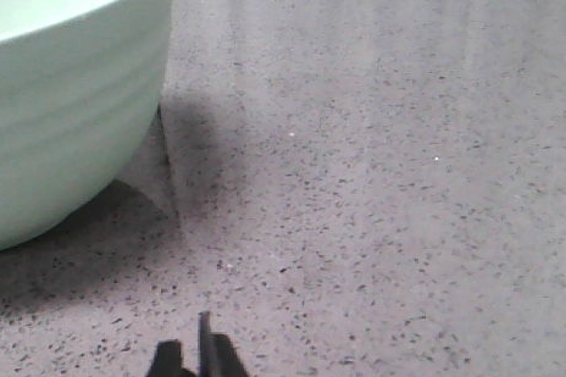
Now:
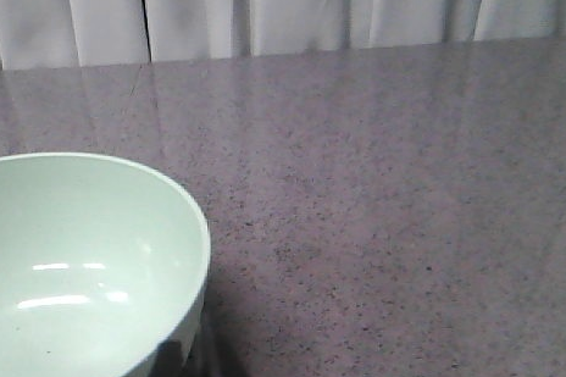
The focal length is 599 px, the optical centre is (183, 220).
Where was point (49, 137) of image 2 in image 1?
hidden
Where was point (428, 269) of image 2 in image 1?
[441, 78]
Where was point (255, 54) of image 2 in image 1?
out of view
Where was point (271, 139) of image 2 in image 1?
[263, 4]
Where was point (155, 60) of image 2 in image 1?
out of view
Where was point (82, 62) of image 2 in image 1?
out of view
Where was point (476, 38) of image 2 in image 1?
out of view
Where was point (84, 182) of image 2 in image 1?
out of view
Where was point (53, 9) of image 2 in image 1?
out of view
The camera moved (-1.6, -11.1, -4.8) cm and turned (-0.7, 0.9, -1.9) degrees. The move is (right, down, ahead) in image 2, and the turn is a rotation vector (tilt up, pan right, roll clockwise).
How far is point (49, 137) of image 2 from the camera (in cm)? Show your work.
Match in image 1: hidden, so can't triangulate
Depth by eye ~ 59.5 cm
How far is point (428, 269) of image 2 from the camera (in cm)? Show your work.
Match in image 1: (441, 78)
Lens distortion: small
Corrected for the turn = (441, 78) rotated by (0.7, -0.9, 1.9) degrees = (435, 80)
Shift in y = 80 - 269 = -189 px
Pixels from centre = 80 - 220 = -140 px
Depth = (focal length * move down - pixels from centre * move ahead) / shift = (599 * (-11.1) - (-140) * (-4.8)) / (-189) = (-6648.9 - 672) / (-189) = -7320.9 / (-189) = 38.7 cm
